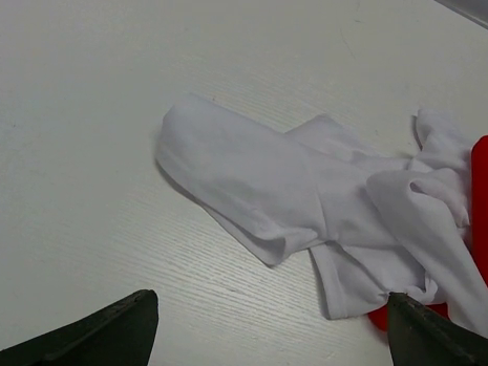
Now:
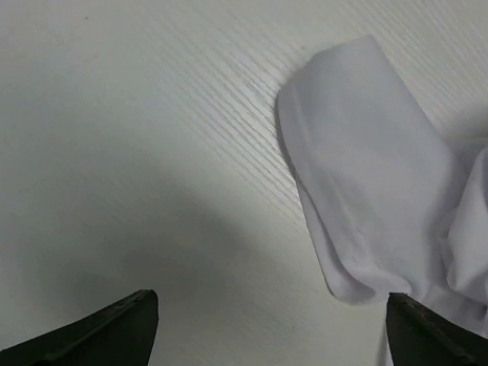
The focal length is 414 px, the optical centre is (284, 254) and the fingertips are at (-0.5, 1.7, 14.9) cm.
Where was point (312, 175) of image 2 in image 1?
[203, 190]
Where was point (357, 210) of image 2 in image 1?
[245, 196]
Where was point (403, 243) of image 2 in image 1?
[292, 203]
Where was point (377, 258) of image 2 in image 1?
[277, 221]
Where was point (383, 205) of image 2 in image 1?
[263, 184]
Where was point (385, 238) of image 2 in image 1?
[277, 205]
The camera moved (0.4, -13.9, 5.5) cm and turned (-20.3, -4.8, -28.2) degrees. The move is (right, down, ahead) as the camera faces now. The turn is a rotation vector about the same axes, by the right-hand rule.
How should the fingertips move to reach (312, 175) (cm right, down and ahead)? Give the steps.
Same point in image 1: (203, 190)
Lens distortion: small
Corrected for the turn = (203, 190) rotated by (20.3, 4.8, 28.2) degrees = (312, 3)
Disparity in y = 3 - 175 = -172 px
Pixels from centre = 3 - 254 = -251 px
Depth = (focal length * move down - pixels from centre * move ahead) / disparity = (414 * (-13.9) - (-251) * 5.5) / (-172) = (-5754.6 - (-1380.5)) / (-172) = -4374.1 / (-172) = 25.4 cm
Right of the camera = (x - centre x) * depth / focal length = (312 - 284) * 25.4 / 414 = 1.7 cm
Down from the camera = (y - centre y) * depth / focal length = (175 - 254) * 25.4 / 414 = -4.8 cm
Offset = (right, down, depth) - fingertips = (1.7, -4.8, 25.4) - (-0.5, 1.7, 14.9) = (2.2, -6.5, 10.5) cm
Between the fingers? no
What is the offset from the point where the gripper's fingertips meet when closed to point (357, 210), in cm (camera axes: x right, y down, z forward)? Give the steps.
Same point in image 1: (245, 196)
Lens distortion: small
Corrected for the turn = (245, 196) rotated by (20.3, 4.8, 28.2) degrees = (351, 33)
Disparity in y = 33 - 210 = -177 px
Pixels from centre = 33 - 254 = -221 px
Depth = (focal length * move down - pixels from centre * move ahead) / disparity = (414 * (-13.9) - (-221) * 5.5) / (-177) = (-5754.6 - (-1215.5)) / (-177) = -4539.1 / (-177) = 25.6 cm
Right of the camera = (x - centre x) * depth / focal length = (357 - 284) * 25.6 / 414 = 4.5 cm
Down from the camera = (y - centre y) * depth / focal length = (210 - 254) * 25.6 / 414 = -2.7 cm
Offset = (right, down, depth) - fingertips = (4.5, -2.7, 25.6) - (-0.5, 1.7, 14.9) = (5.0, -4.4, 10.7) cm
Between the fingers? no
